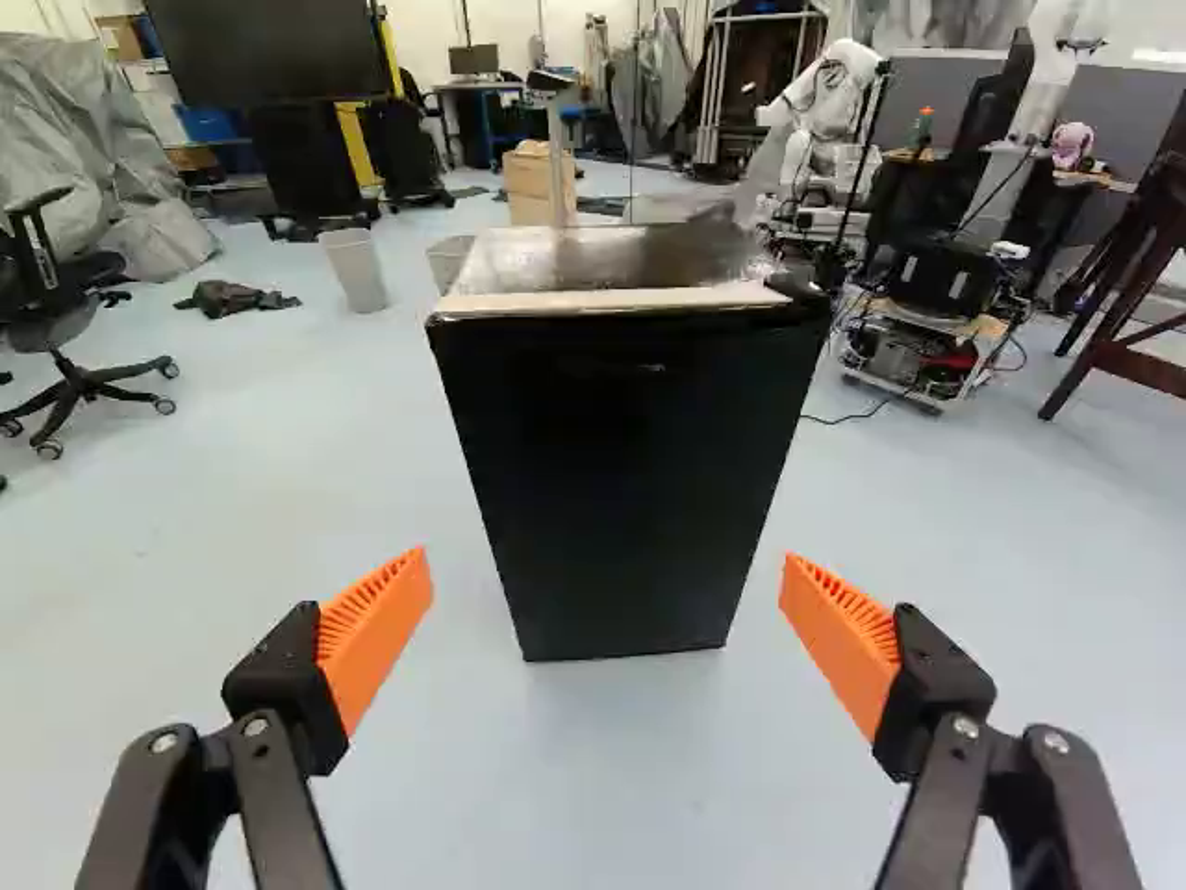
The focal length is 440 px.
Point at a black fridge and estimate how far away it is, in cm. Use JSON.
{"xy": [630, 490], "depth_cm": 66.8}
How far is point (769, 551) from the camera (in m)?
1.24
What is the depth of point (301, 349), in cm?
221.2
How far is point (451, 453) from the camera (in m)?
1.58
